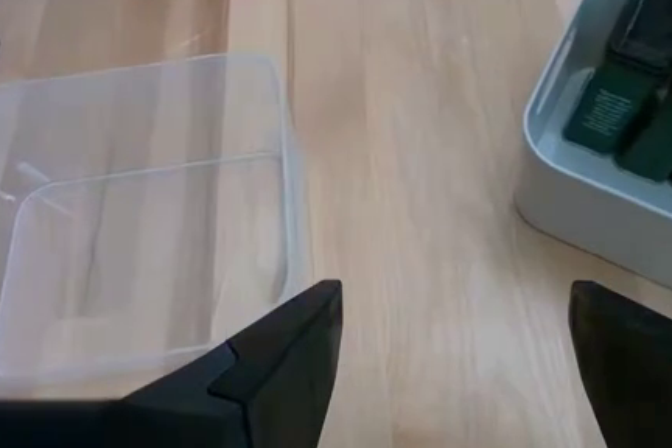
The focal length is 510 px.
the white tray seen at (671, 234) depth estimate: 0.219 m
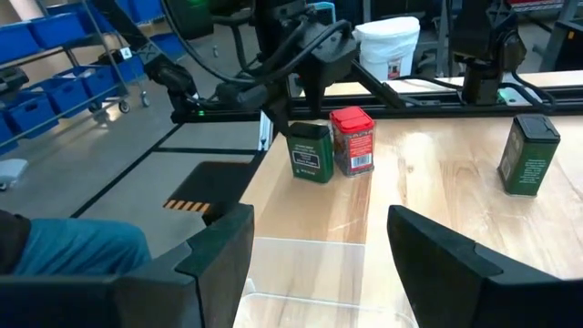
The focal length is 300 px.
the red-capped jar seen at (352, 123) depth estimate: 0.397 m
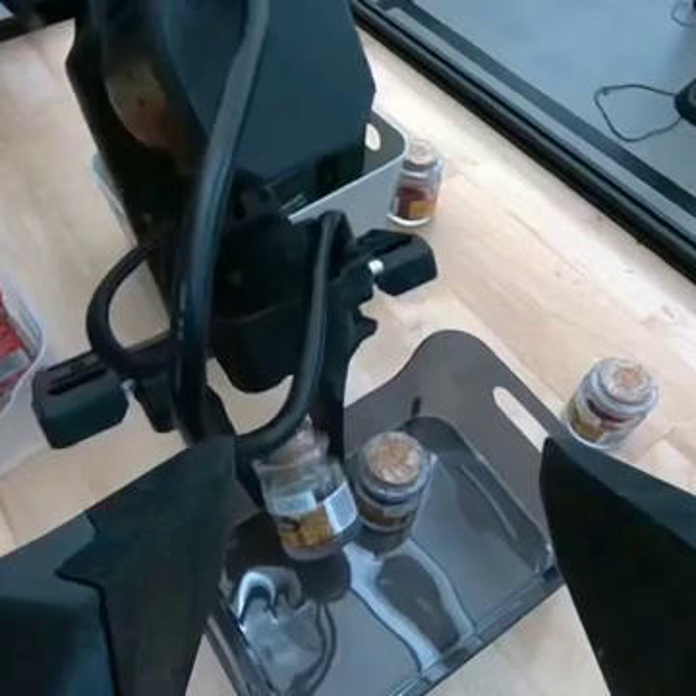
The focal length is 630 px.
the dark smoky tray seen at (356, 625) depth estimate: 0.340 m
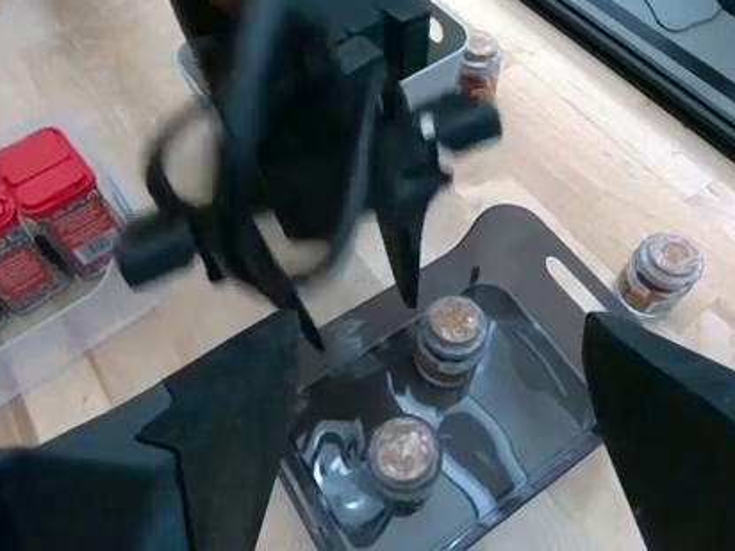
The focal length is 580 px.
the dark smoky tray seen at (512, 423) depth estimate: 0.358 m
